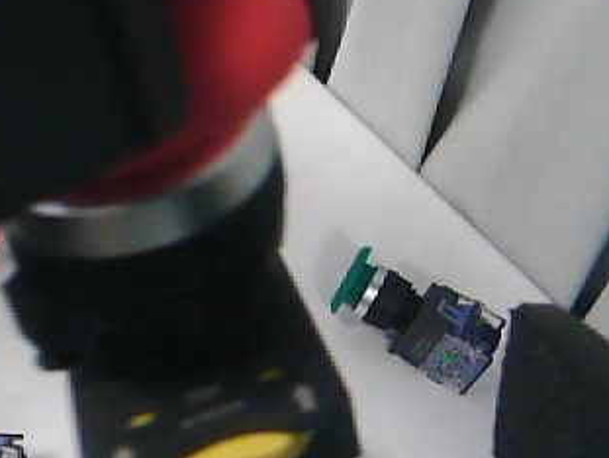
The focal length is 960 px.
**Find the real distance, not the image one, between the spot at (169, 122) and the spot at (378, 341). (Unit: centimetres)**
41.9 cm

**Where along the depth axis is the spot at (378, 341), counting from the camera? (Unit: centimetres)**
49.3 cm

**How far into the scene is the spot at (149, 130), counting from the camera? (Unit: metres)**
0.080 m

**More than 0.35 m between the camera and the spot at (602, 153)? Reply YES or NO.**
YES

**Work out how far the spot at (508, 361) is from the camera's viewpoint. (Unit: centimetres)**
11.9 cm

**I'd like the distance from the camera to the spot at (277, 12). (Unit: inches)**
3.9 in

